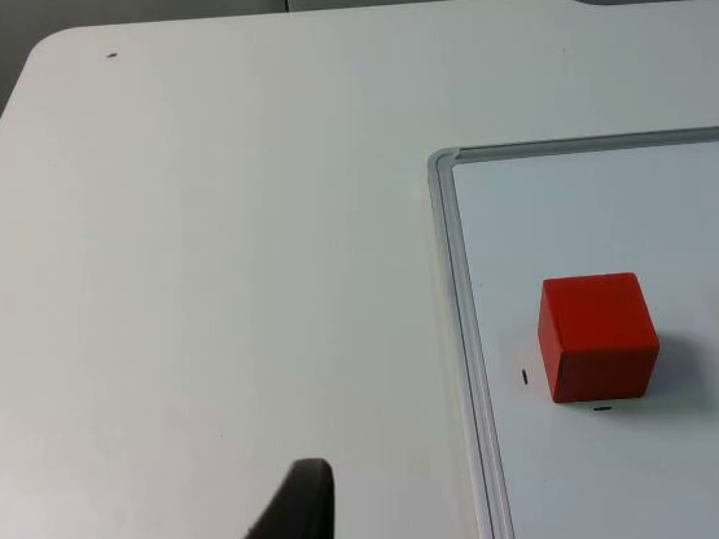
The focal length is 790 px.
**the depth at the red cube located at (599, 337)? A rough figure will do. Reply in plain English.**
Roughly 41 cm from the viewpoint.

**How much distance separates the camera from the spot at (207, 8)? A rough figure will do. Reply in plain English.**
The depth is 81 cm.

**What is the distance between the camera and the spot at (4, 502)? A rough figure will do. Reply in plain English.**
The camera is 43 cm from the spot at (4, 502).

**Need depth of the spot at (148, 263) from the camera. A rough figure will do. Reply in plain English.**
The depth is 55 cm.

